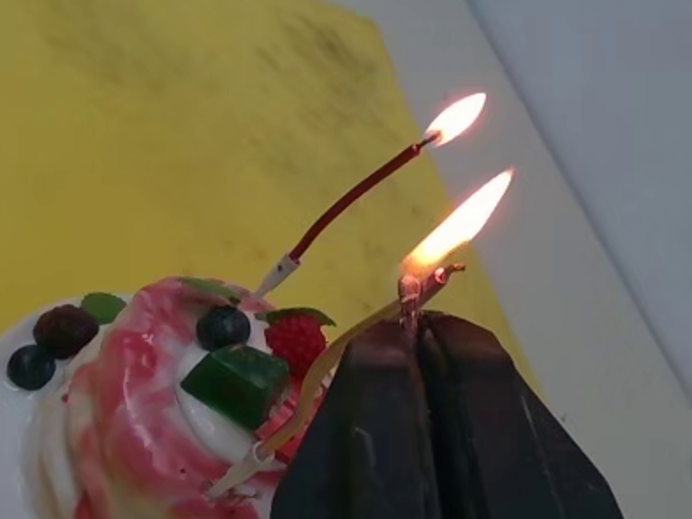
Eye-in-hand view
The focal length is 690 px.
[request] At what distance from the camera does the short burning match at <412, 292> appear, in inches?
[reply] 4.4 inches
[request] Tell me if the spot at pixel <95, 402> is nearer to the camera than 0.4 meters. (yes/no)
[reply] yes
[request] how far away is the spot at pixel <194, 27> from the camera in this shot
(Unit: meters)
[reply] 0.419 meters
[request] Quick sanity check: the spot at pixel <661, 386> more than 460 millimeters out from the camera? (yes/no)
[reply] yes
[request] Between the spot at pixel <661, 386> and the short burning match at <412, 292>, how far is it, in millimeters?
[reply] 558 millimeters
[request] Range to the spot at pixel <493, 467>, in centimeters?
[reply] 6.4 centimeters
